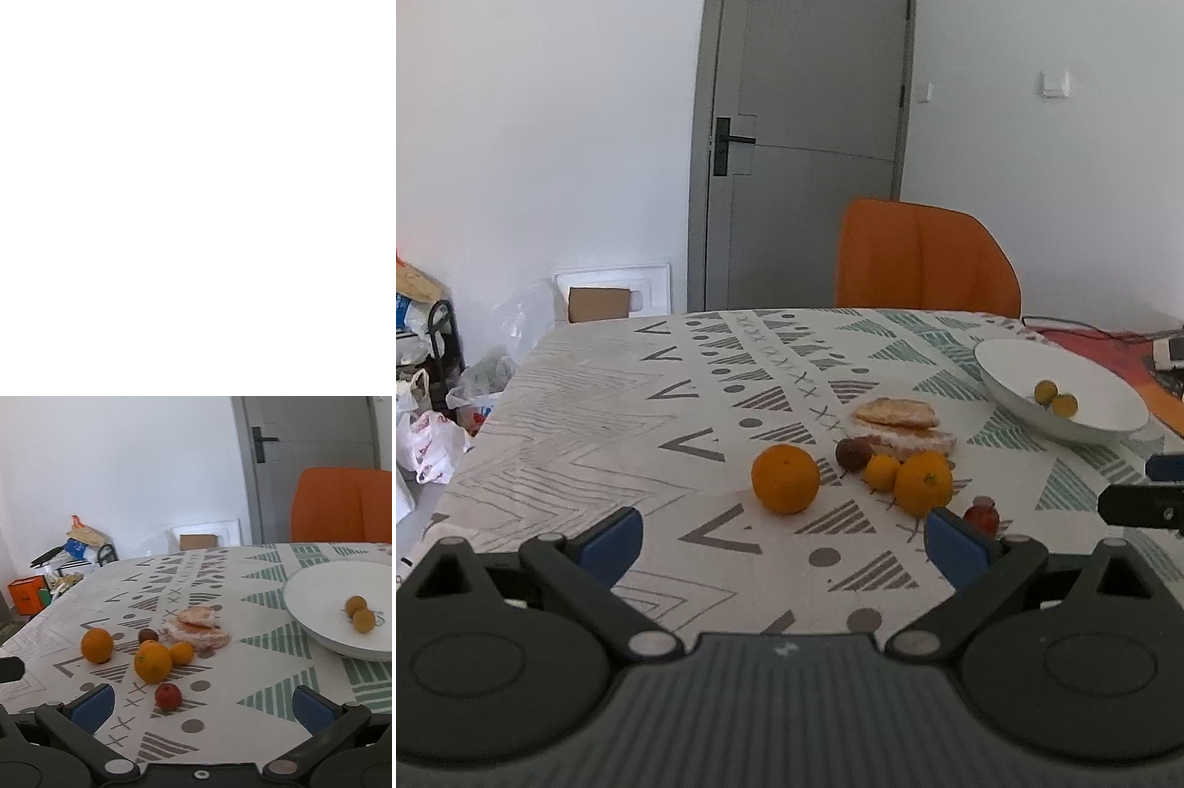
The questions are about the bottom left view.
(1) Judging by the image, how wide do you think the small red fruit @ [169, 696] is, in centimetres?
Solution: 2.4 centimetres or so.
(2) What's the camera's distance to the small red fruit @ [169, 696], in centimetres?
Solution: About 23.1 centimetres.
